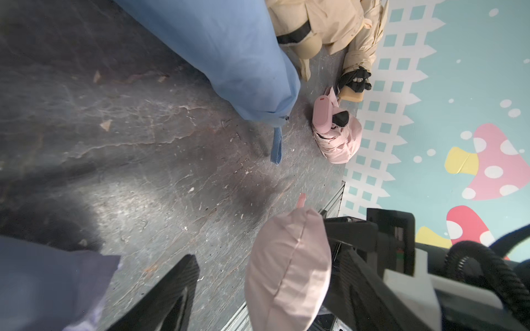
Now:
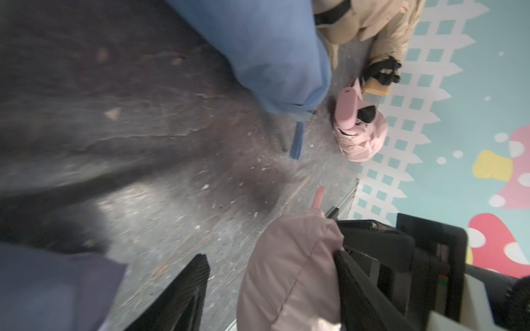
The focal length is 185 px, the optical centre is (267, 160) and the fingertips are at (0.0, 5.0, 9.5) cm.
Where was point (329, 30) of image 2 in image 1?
[297, 48]
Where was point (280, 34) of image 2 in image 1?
[248, 54]
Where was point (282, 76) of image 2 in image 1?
[253, 88]
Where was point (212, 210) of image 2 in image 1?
[199, 212]
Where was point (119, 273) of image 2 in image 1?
[114, 264]
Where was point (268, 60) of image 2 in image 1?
[239, 76]
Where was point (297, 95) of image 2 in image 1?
[269, 104]
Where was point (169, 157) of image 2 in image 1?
[156, 163]
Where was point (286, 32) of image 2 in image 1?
[253, 52]
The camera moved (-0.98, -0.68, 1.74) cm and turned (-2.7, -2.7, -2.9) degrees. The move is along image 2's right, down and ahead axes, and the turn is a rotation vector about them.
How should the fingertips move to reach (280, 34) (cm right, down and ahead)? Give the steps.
In image 1: (248, 54)
Lens distortion: small
With the camera's turn undone = (248, 54) rotated by (2.7, 2.7, 2.9) degrees = (262, 42)
Shift in x = 262 - 280 = -18 px
Pixels from centre = 262 - 267 = -5 px
Depth = (focal length · move right - pixels from centre · move ahead) / shift = (185 · (-0.98) - (-5) · 1.74) / (-18) = (-181.3 - (-8.7)) / (-18) = -172.6 / (-18) = 9.6 cm
Right of the camera ≈ 0.7 cm
Down from the camera ≈ -6.1 cm
Offset = (right, down, depth) - fingertips = (0.7, -6.1, 9.6) - (0.0, 5.0, 9.5) = (0.7, -11.1, 0.1) cm
If I closed now, would that point be between the fingertips? no
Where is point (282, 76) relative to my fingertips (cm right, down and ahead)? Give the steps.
In image 1: (253, 88)
Lens distortion: small
With the camera's turn undone = (253, 88) rotated by (2.7, 2.7, 2.9) degrees = (265, 78)
Shift in x = 265 - 282 = -17 px
Pixels from centre = 265 - 267 = -2 px
Depth = (focal length · move right - pixels from centre · move ahead) / shift = (185 · (-0.98) - (-2) · 1.74) / (-17) = (-181.3 - (-3.48)) / (-17) = -177.82 / (-17) = 10.5 cm
Right of the camera ≈ 0.8 cm
Down from the camera ≈ -4.5 cm
Offset = (right, down, depth) - fingertips = (0.8, -4.5, 10.5) - (0.0, 5.0, 9.5) = (0.8, -9.5, 1.0) cm
If I closed now, would that point be between the fingertips? no
